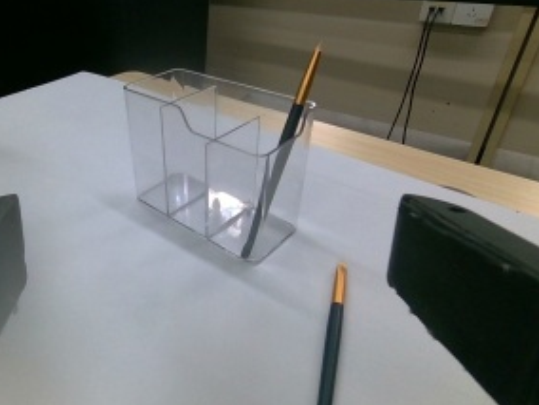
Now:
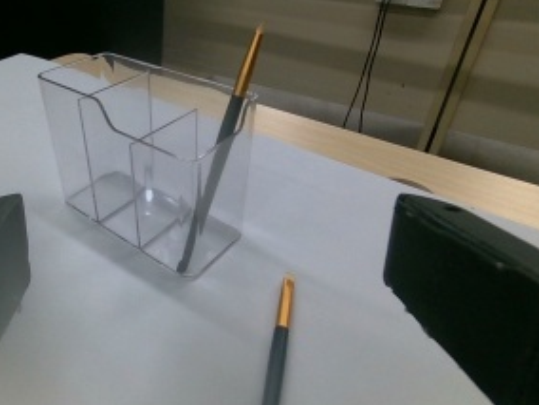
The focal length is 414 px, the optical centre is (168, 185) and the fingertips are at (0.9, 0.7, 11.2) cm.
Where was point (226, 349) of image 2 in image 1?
[288, 321]
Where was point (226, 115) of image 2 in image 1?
[288, 120]
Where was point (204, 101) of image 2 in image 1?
[267, 110]
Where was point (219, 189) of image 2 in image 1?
[279, 185]
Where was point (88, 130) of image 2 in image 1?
[167, 133]
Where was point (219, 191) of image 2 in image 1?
[279, 187]
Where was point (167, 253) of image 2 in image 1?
[232, 242]
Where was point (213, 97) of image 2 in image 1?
[276, 106]
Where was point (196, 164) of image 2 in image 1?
[265, 158]
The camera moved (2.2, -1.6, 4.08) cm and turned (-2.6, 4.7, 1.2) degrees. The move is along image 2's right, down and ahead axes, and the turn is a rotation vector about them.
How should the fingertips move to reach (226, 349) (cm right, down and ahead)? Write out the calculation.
In image 1: (288, 321)
Lens distortion: small
Corrected for the turn = (288, 321) rotated by (2.6, -4.7, -1.2) degrees = (253, 296)
Shift in y = 296 − 349 = -53 px
Pixels from centre = 296 − 185 = 111 px
Depth = (focal length × move down − pixels from centre × move ahead) ÷ shift = (414 × (-1.6) − 111 × 4.08) ÷ (-53) = (-662.4 − 452.88) ÷ (-53) = -1115.28 ÷ (-53) = 21.0 cm
Right of the camera = (x − centre x) × depth ÷ focal length = (226 − 168) × 21.0 ÷ 414 = 2.9 cm
Down from the camera = (y − centre y) × depth ÷ focal length = (349 − 185) × 21.0 ÷ 414 = 8.3 cm
Offset = (right, down, depth) − fingertips = (2.9, 8.3, 21.0) − (0.9, 0.7, 11.2) = (2.0, 7.6, 9.8) cm
Between the fingers? no
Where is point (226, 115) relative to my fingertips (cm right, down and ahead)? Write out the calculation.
In image 1: (288, 120)
Lens distortion: small
Corrected for the turn = (288, 120) rotated by (2.6, -4.7, -1.2) degrees = (251, 100)
Shift in x = 251 − 226 = 25 px
Pixels from centre = 251 − 168 = 83 px
Depth = (focal length × move right − pixels from centre × move ahead) ÷ shift = (414 × 2.2 − 83 × 4.08) ÷ 25 = (910.8 − 338.64) ÷ 25 = 572.16 ÷ 25 = 22.9 cm
Right of the camera = (x − centre x) × depth ÷ focal length = (226 − 168) × 22.9 ÷ 414 = 3.2 cm
Down from the camera = (y − centre y) × depth ÷ focal length = (115 − 185) × 22.9 ÷ 414 = -3.9 cm
Offset = (right, down, depth) − fingertips = (3.2, -3.9, 22.9) − (0.9, 0.7, 11.2) = (2.3, -4.6, 11.7) cm
Between the fingers? no
